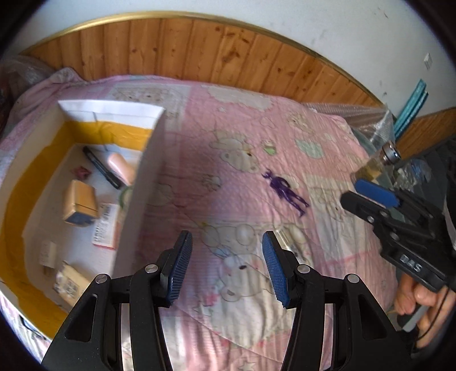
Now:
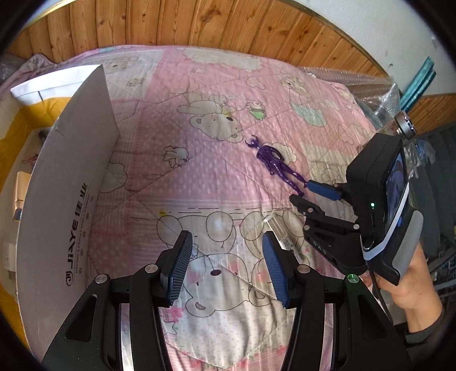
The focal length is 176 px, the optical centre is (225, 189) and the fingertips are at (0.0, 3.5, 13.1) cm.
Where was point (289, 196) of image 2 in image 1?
[294, 214]
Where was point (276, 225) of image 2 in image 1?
[285, 235]
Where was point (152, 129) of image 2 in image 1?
[192, 160]
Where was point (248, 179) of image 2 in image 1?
[264, 201]
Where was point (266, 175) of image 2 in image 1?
[277, 199]
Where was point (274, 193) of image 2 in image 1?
[283, 212]
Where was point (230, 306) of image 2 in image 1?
[252, 293]
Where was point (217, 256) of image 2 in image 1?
[243, 255]
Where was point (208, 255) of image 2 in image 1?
[237, 254]
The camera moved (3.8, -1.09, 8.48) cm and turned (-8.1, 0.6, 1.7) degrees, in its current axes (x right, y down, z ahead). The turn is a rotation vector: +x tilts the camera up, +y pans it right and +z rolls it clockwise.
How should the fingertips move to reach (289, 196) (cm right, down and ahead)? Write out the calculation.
Same point in image 1: (294, 214)
Lens distortion: small
Without the rotation = (294, 214) rotated by (8.1, -0.6, -1.7) degrees = (292, 187)
Shift in y = 187 - 196 = -9 px, too small to triangulate
Estimated depth ≈ 23.9 cm
Right of the camera ≈ 9.2 cm
Down from the camera ≈ 1.1 cm
From the fingertips = (right, down, depth) - fingertips = (9.2, 1.1, 23.9) - (0.0, 3.5, 13.1) = (9.2, -2.4, 10.8) cm
Would the fingertips close on that exact spot? no
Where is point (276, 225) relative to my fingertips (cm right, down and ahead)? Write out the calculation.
Same point in image 1: (285, 235)
Lens distortion: too large to triangulate
Estimated depth ≈ 22.1 cm
Right of the camera ≈ 6.7 cm
Down from the camera ≈ 4.8 cm
From the fingertips = (right, down, depth) - fingertips = (6.7, 4.8, 22.1) - (0.0, 3.5, 13.1) = (6.7, 1.3, 9.0) cm
Would the fingertips close on that exact spot? no
